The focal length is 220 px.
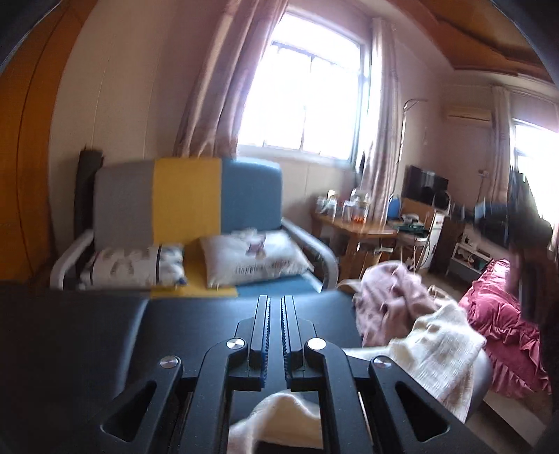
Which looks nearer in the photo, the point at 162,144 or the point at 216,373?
the point at 216,373

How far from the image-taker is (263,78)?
1.246 metres

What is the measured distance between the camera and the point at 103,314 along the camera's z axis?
0.390m

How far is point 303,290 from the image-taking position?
98.4 cm

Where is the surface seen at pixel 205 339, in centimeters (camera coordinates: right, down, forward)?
(-14.8, 20.4, 40.8)

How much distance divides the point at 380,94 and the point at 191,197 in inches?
67.17

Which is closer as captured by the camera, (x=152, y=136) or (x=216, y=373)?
(x=216, y=373)

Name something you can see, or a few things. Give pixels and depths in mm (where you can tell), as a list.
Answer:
- cream sweater (438, 352): 285 mm
- pink garment (392, 300): 503 mm
- black table (87, 335)

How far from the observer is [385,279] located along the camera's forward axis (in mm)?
588

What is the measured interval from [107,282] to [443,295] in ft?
4.113

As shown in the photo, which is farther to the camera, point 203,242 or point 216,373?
point 203,242

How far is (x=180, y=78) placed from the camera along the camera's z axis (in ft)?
3.171

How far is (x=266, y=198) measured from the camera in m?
1.244

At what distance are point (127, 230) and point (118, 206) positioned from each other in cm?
14.5

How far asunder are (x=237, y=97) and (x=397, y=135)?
1414mm

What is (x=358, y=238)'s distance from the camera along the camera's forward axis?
50.33 inches

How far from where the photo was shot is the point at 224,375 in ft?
0.198

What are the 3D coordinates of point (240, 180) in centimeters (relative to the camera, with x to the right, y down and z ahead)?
(-19.3, -36.1, 116.4)
